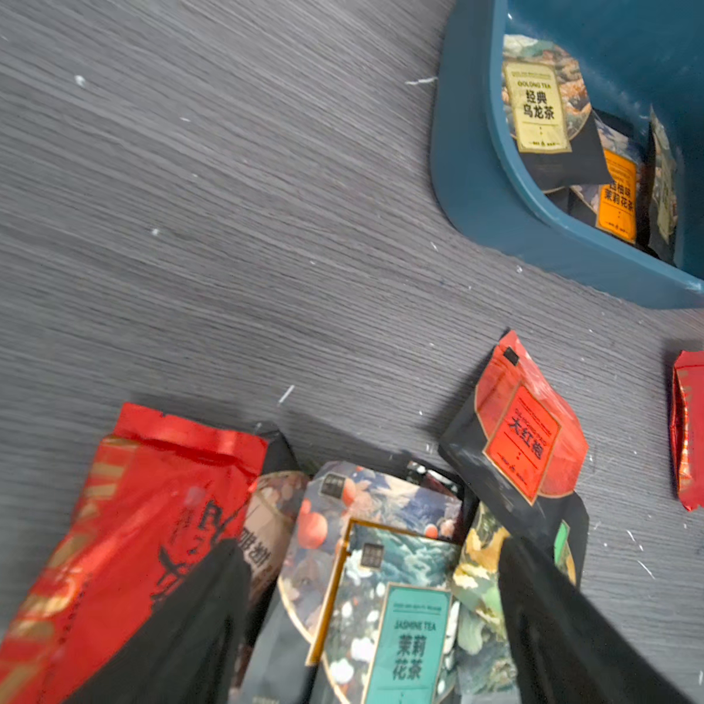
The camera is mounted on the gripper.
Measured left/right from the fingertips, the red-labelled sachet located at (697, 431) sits 9.3 in right.
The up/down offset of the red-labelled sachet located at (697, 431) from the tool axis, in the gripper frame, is 3.6 in down.
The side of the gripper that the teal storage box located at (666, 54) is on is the right.
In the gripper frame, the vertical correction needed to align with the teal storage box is 5.0 in up.
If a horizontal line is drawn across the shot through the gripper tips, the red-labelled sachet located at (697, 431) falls above it.
